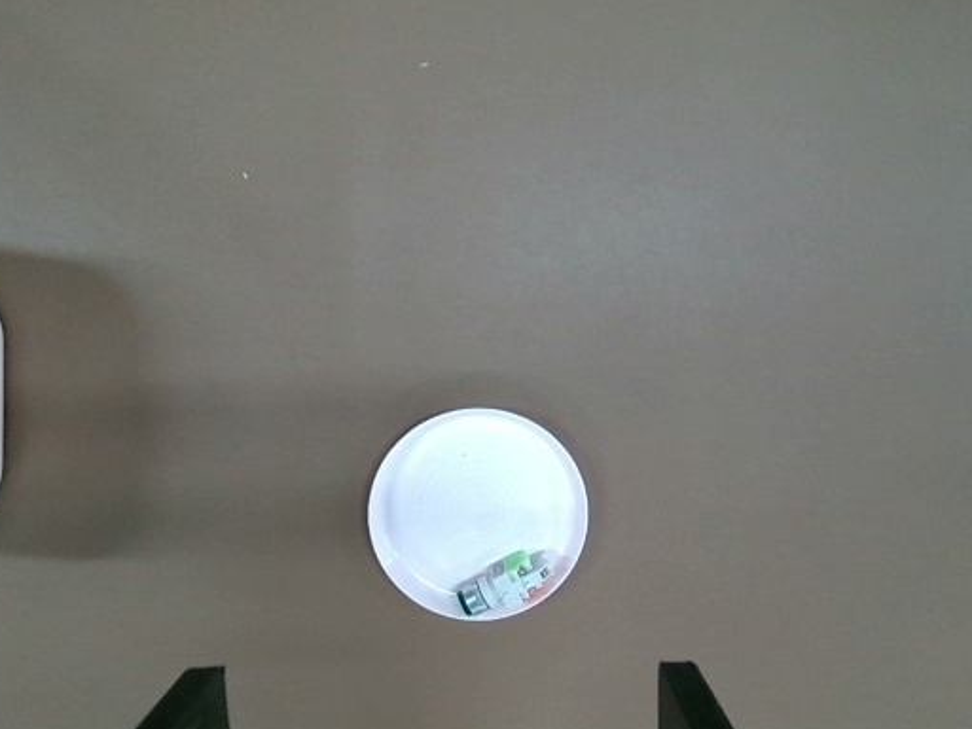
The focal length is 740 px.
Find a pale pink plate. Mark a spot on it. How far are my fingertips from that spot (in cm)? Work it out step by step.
Where the fingertips would meet: at (443, 678), depth ~ 16.4 cm
Pale pink plate: at (448, 487), depth ~ 62.7 cm
Ahead = object depth - fingertip depth = 62.7 - 16.4 = 46.3 cm
Right of the fingertips ~ -2.6 cm
Down from the fingertips ~ 0.5 cm
Distance = sqrt(ahead**2 + right**2 + down**2) = sqrt(46.3**2 + (-2.6)**2 + 0.5**2) = 46.4 cm
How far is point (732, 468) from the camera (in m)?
0.633
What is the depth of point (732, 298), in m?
0.611
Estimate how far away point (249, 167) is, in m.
0.586
